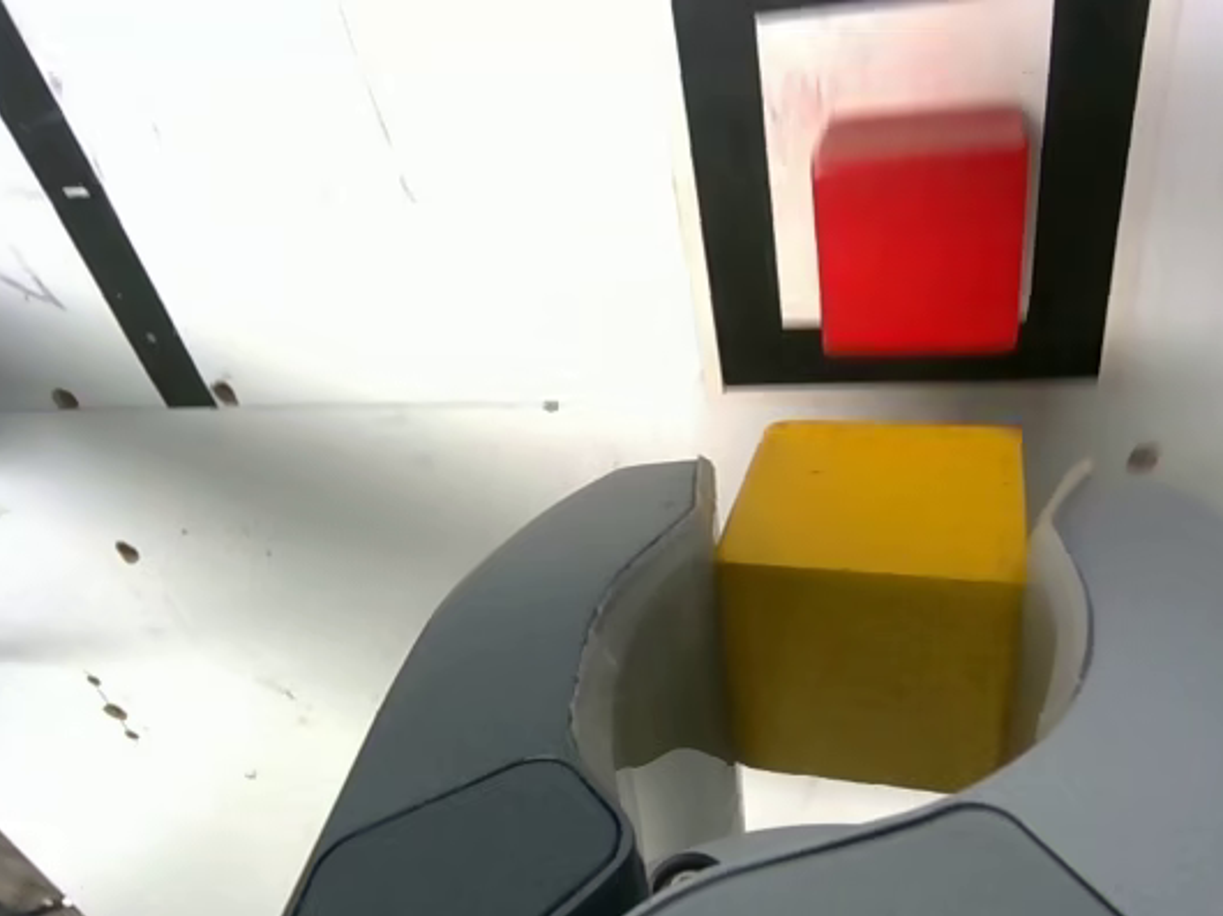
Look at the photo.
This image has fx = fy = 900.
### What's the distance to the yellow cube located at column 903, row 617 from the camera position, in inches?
4.4

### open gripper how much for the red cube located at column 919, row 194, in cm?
3.9

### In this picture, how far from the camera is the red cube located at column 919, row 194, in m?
0.171

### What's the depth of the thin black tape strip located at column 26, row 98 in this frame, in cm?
23.8

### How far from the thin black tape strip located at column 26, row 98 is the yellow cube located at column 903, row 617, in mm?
274

